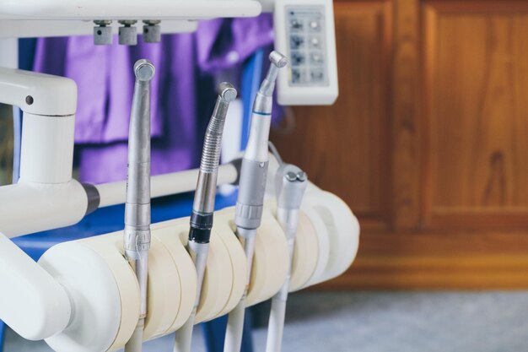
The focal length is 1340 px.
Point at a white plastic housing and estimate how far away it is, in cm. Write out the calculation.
Pixel: (46, 148)
Edge pixels: (43, 182), (50, 116)
Apparent size = √((50 − 43)² + (182 − 116)²) = 66 px
Physical size ≈ 5.0 cm
Distance = focal length × physical size / apparent size = 1340 × 5.0 / 66 = 101.5 cm
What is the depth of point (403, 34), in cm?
224.2
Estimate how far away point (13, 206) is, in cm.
100.0
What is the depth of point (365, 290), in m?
2.34
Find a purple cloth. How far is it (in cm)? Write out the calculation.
Pixel: (167, 92)
Edge pixels: (76, 122), (272, 40)
Apparent size = √((272 − 76)² + (122 − 40)²) = 212 px
Physical size ≈ 30.2 cm
Distance = focal length × physical size / apparent size = 1340 × 30.2 / 212 = 190.9 cm
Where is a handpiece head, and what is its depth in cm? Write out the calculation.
Pixel: (290, 186)
Edge pixels: (288, 208), (291, 165)
Apparent size = √((291 − 288)² + (208 − 165)²) = 43 px
Physical size ≈ 3.6 cm
Distance = focal length × physical size / apparent size = 1340 × 3.6 / 43 = 112.2 cm
